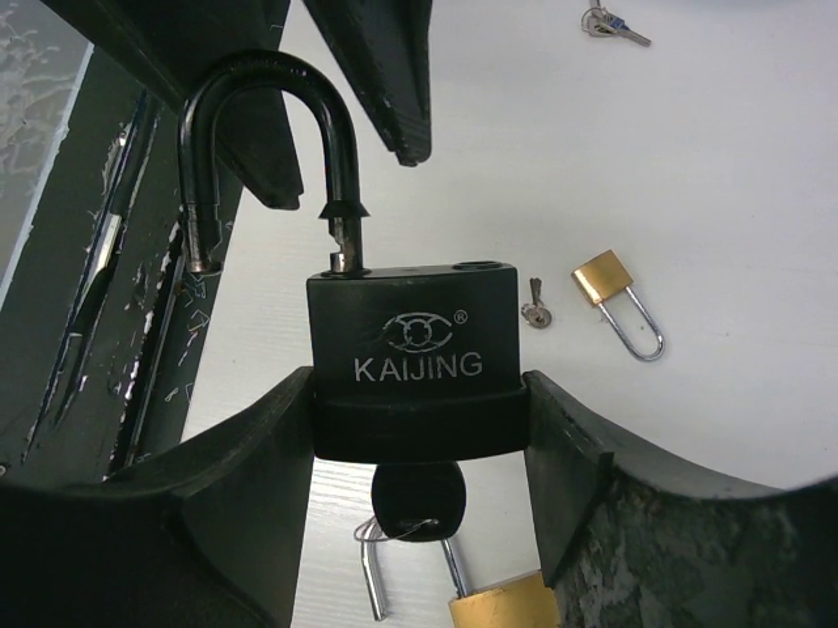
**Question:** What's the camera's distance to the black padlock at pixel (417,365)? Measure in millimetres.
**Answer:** Maybe 125 mm.

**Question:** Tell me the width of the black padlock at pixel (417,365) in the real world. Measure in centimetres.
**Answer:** Around 5.1 cm across.

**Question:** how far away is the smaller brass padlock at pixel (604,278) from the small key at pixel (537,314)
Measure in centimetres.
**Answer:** About 4.7 cm.

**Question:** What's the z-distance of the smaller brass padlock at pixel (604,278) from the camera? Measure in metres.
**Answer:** Around 0.322 m.

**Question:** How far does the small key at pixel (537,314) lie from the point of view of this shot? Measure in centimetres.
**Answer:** I'd say 33.0 cm.

